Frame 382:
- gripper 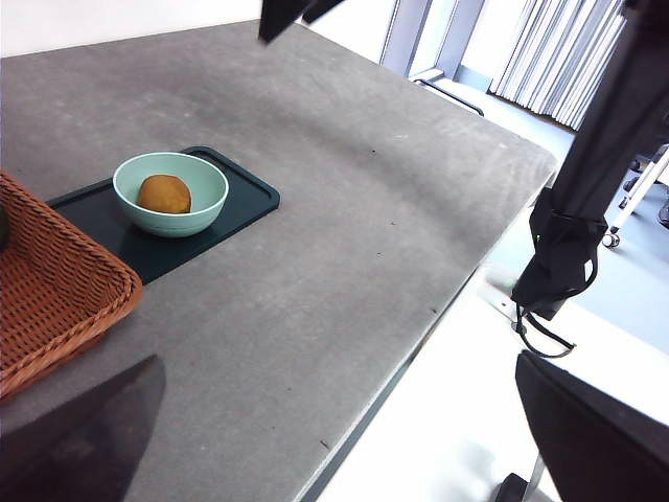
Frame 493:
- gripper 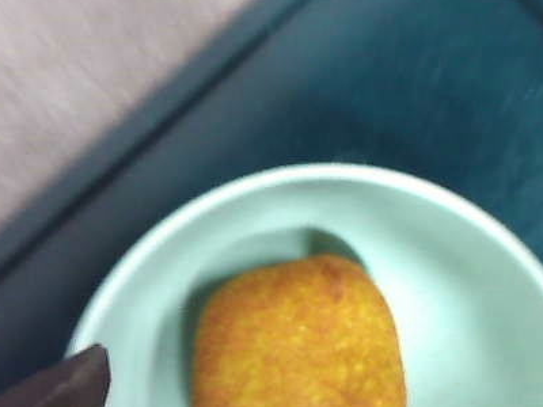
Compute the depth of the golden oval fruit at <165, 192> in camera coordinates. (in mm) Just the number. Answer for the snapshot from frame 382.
529
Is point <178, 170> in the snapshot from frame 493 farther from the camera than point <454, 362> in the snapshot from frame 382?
no
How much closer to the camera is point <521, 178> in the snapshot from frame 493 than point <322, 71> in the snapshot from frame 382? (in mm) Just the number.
829
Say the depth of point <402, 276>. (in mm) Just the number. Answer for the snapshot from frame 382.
599
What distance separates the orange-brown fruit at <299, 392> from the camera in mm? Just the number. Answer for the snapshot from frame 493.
147
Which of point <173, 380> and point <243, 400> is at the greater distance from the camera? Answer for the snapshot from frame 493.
point <173, 380>
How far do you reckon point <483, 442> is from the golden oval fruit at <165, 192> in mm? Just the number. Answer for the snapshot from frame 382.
418
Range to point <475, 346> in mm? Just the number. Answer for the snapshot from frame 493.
167
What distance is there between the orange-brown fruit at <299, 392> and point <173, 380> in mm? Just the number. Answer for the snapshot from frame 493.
46
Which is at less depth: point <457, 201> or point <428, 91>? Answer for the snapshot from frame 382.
point <457, 201>
